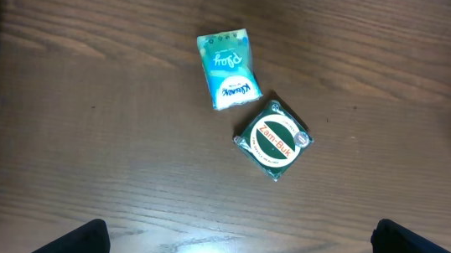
Prompt: wondering how long the teal tissue pack is
Answer in cm. Answer in a sentence.
Response: The physical length of the teal tissue pack comes to roughly 7.4 cm.

Prompt: Give your best guess for how wide the teal tissue pack is. Answer in cm. Answer in a sentence.
Response: The span of the teal tissue pack from edge to edge is 4.9 cm.

Prompt: the green Zam-Buk tin how wide
Answer in cm. Answer in a sentence.
Response: Side to side, the width of the green Zam-Buk tin is about 6.0 cm.

Prompt: Report the depth value at the teal tissue pack. Answer in cm. Answer in a sentence.
Response: From the viewpoint of this photo, the teal tissue pack is 27.4 cm away.

